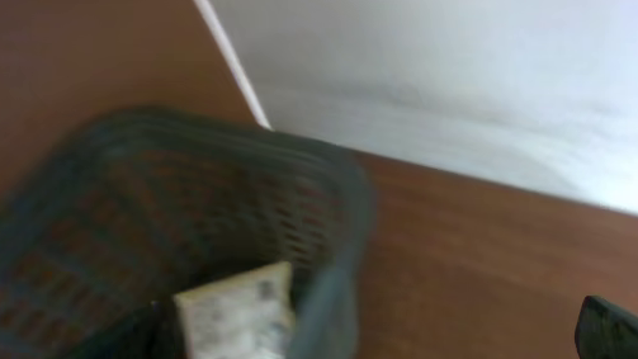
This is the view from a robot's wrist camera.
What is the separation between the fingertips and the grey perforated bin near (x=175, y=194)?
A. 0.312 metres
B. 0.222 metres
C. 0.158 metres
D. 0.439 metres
D

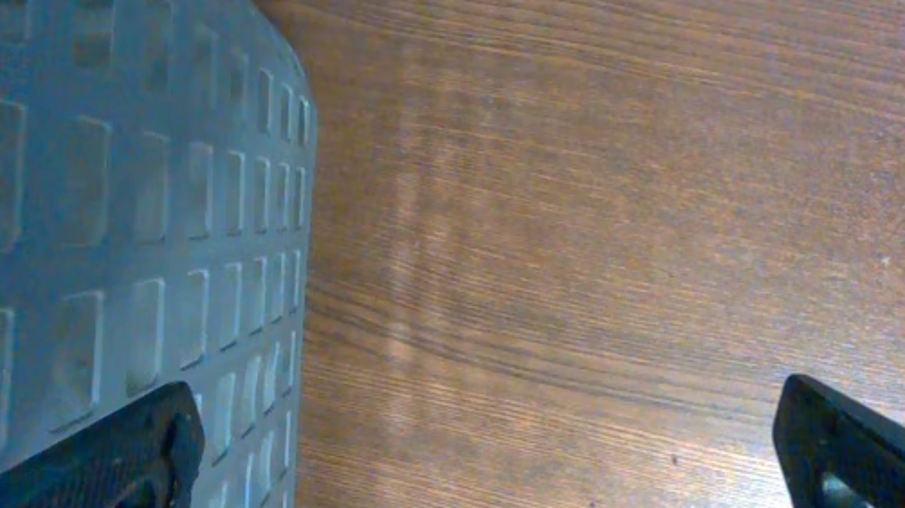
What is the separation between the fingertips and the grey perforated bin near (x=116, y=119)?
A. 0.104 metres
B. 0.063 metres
A

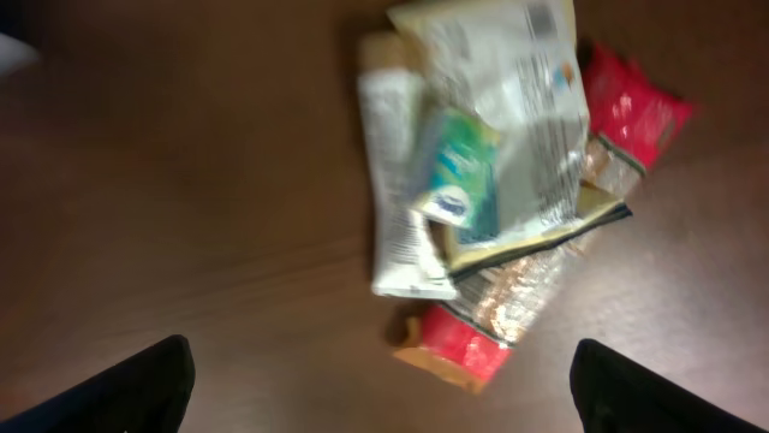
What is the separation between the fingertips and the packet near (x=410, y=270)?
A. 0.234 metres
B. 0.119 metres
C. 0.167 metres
A

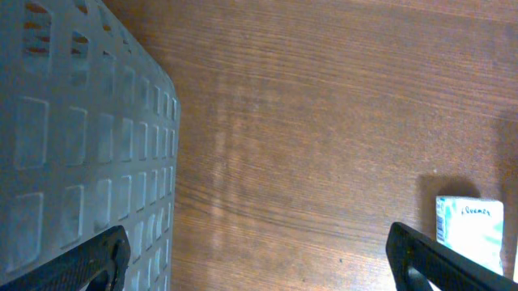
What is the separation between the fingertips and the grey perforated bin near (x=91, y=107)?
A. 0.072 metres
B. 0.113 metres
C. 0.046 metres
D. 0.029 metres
B

